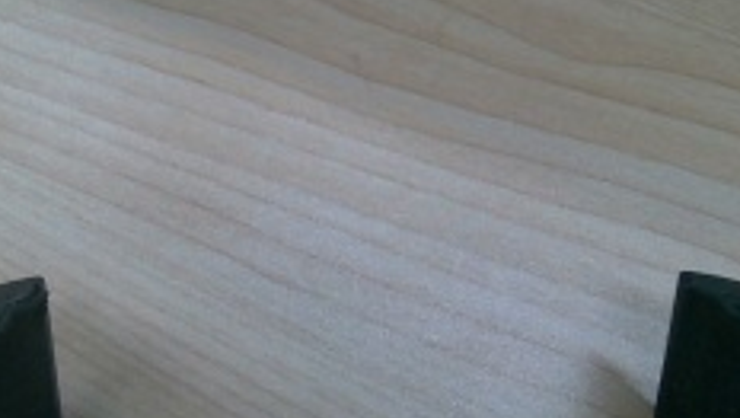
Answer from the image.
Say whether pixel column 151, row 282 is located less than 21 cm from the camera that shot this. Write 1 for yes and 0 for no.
1
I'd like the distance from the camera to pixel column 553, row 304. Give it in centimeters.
11.3 cm.
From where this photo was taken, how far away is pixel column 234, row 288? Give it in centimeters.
Roughly 10.8 cm.
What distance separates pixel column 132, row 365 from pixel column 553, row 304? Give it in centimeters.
About 6.6 cm.
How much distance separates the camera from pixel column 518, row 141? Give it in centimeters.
About 12.9 cm.
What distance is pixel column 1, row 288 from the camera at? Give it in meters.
Maybe 0.077 m.
